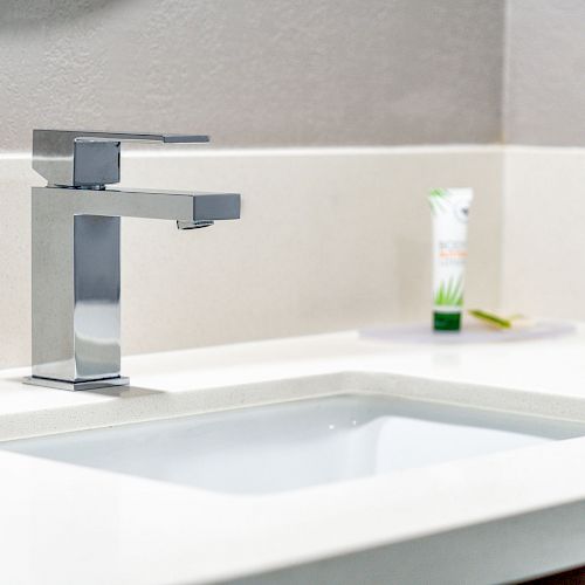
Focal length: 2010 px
the green and white tube estimated length (centimetres) = 11
the faucet lever handle grasp width (centimetres) = 3
viewer distance to the square faucet base plate (centimetres) = 126
farther from viewpoint the green and white tube vs the faucet lever handle = green and white tube
